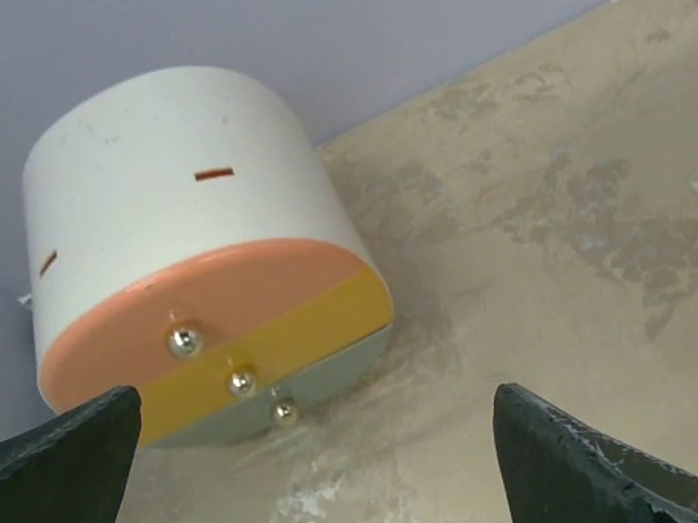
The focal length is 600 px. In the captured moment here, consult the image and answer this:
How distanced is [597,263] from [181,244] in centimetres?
35.6

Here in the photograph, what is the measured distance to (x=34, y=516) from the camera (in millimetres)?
94

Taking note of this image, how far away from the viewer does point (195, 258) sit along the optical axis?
312mm

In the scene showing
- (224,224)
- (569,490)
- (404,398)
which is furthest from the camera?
(404,398)

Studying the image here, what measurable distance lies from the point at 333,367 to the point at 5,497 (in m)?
0.370

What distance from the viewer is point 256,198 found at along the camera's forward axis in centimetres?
34.3

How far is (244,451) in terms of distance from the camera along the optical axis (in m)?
0.520

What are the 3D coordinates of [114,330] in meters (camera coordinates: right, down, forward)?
(-0.129, 0.038, 0.324)

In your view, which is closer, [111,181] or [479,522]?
[111,181]

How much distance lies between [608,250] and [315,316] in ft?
0.912

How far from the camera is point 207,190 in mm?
340

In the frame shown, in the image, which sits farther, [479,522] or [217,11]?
[217,11]

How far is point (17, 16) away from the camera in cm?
46.2

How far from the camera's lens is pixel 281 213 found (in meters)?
0.340

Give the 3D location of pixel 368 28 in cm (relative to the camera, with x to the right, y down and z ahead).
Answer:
(1.9, -21.7, 57.1)

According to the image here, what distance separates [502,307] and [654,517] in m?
0.453

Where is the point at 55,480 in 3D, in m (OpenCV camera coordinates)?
(-0.052, 0.039, 0.102)

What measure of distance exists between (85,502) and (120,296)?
0.212 metres

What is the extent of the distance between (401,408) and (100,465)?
1.308 feet

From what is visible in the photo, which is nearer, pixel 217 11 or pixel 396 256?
pixel 217 11

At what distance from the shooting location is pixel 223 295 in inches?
13.19

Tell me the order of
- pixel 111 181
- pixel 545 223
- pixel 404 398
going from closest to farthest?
pixel 111 181, pixel 404 398, pixel 545 223

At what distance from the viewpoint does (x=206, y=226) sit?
32.3cm
